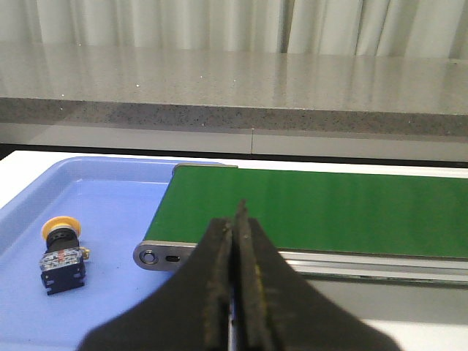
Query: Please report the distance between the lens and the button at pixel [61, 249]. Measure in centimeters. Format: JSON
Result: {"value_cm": 35.0}
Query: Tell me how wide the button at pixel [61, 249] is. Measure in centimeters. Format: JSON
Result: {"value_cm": 4.5}
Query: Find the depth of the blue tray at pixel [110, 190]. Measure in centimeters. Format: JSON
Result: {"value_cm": 51.3}
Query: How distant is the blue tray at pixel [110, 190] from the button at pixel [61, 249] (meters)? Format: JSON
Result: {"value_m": 0.169}
